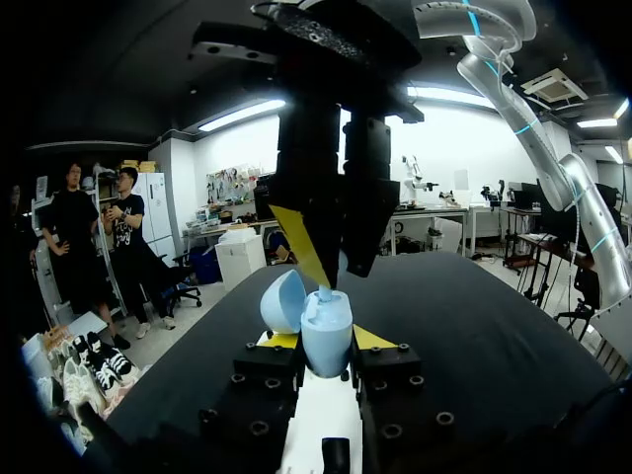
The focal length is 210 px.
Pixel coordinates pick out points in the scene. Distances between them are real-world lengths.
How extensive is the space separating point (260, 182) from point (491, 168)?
12.176ft

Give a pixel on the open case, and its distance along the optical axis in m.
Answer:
(326, 331), 0.087 m

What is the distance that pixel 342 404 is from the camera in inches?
6.90

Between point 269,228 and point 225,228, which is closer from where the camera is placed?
point 225,228

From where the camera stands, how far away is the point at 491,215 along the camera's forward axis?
2762 millimetres

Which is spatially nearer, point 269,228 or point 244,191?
point 269,228

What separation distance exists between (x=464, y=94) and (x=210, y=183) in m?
4.518

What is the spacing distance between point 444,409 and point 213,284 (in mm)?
3074

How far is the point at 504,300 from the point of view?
0.984ft

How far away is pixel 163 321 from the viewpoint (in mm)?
1548

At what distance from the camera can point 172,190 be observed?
2.639 m

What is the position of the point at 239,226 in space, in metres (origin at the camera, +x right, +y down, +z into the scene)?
(-1.145, -0.278, 2.445)

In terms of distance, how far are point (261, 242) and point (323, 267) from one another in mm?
2460

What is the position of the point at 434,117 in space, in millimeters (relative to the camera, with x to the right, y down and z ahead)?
(1650, -2080, 2503)

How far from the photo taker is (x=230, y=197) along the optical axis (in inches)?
125.95

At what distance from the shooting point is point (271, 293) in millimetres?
100

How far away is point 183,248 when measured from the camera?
9.462 ft

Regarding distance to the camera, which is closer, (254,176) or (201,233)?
(201,233)
